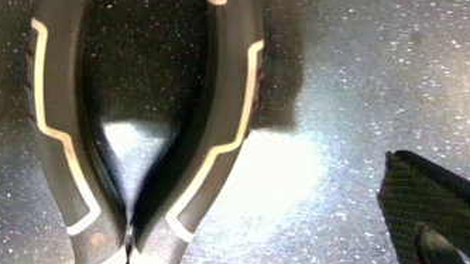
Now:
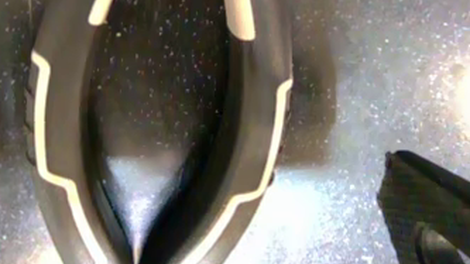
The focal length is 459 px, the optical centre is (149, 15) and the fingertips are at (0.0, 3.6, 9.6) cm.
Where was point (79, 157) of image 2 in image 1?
[75, 114]
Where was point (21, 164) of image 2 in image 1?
[24, 126]
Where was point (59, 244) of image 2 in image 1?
[58, 194]
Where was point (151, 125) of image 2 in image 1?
[140, 89]
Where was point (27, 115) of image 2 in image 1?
[28, 76]
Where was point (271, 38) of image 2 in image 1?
[242, 3]
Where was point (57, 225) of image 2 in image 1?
[54, 174]
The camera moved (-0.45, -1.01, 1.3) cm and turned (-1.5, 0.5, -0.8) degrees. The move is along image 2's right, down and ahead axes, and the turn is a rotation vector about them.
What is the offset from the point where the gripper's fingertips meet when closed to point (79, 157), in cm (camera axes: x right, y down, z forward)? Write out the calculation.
Same point in image 1: (75, 114)
Lens distortion: small
Without the rotation = (75, 114) rotated by (1.5, -0.5, 0.8) degrees = (70, 101)
Shift in y = 101 - 157 = -56 px
Pixels from centre = 101 - 15 = 86 px
Depth = (focal length * move down - pixels from centre * move ahead) / shift = (459 * (-1.01) - 86 * 1.3) / (-56) = (-463.59 - 111.8) / (-56) = -575.39 / (-56) = 10.3 cm
Right of the camera = (x - centre x) * depth / focal length = (79 - 149) * 10.3 / 459 = -1.6 cm
Down from the camera = (y - centre y) * depth / focal length = (157 - 15) * 10.3 / 459 = 3.2 cm
Offset = (right, down, depth) - fingertips = (-1.6, 3.2, 10.3) - (0.0, 3.6, 9.6) = (-1.6, -0.4, 0.7) cm
Is that point where the fingertips would close? maybe
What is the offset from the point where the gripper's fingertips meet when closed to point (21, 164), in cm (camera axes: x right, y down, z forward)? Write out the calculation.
Same point in image 1: (24, 126)
Lens distortion: small
Without the rotation = (24, 126) rotated by (1.5, -0.5, 0.8) degrees = (19, 112)
Shift in y = 112 - 164 = -52 px
Pixels from centre = 112 - 15 = 97 px
Depth = (focal length * move down - pixels from centre * move ahead) / shift = (459 * (-1.01) - 97 * 1.3) / (-52) = (-463.59 - 126.1) / (-52) = -589.69 / (-52) = 11.3 cm
Right of the camera = (x - centre x) * depth / focal length = (21 - 149) * 11.3 / 459 = -3.2 cm
Down from the camera = (y - centre y) * depth / focal length = (164 - 15) * 11.3 / 459 = 3.7 cm
Offset = (right, down, depth) - fingertips = (-3.2, 3.7, 11.3) - (0.0, 3.6, 9.6) = (-3.2, 0.1, 1.7) cm
Is that point where the fingertips would close? maybe
